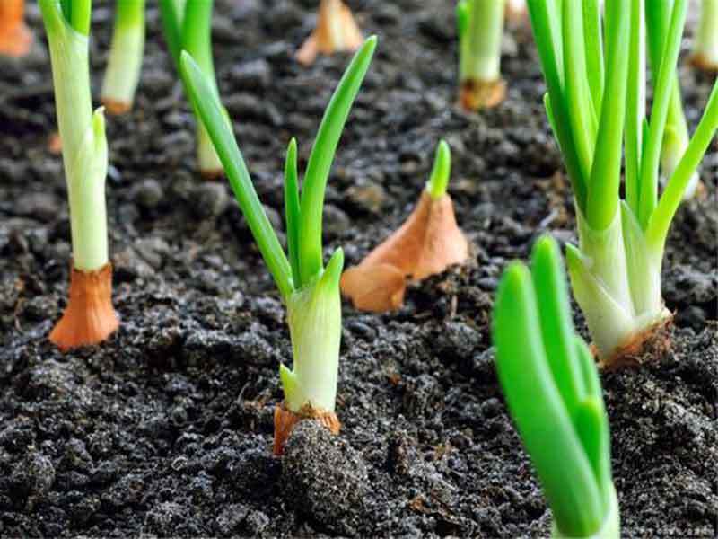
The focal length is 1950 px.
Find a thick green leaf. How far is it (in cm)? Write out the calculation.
Position in the image: (237, 172)
Endpoints: (183, 52), (291, 293)
Size in pixels = √((291 - 183)² + (293 - 52)²) = 264 px
Physical size ≈ 5.5 cm
Depth = focal length × physical size / size in pixels = 1950 × 5.5 / 264 = 40.6 cm
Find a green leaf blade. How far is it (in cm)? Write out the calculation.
Position in the image: (326, 160)
Endpoints: (302, 280), (369, 38)
Size in pixels = √((369 - 302)² + (280 - 38)²) = 251 px
Physical size ≈ 5.1 cm
Depth = focal length × physical size / size in pixels = 1950 × 5.1 / 251 = 39.6 cm
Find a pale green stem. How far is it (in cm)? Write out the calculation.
Position in the image: (315, 340)
Endpoints: (297, 412), (337, 251)
Size in pixels = √((337 - 297)² + (412 - 251)²) = 166 px
Physical size ≈ 3.5 cm
Depth = focal length × physical size / size in pixels = 1950 × 3.5 / 166 = 41.1 cm
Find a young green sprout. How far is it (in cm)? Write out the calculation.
Position in the image: (302, 245)
Endpoints: (188, 55), (320, 421)
Size in pixels = √((320 - 188)² + (421 - 55)²) = 389 px
Physical size ≈ 8.2 cm
Depth = focal length × physical size / size in pixels = 1950 × 8.2 / 389 = 41.1 cm
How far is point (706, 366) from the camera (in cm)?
43.1
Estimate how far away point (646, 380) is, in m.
0.428
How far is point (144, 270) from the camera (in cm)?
51.2
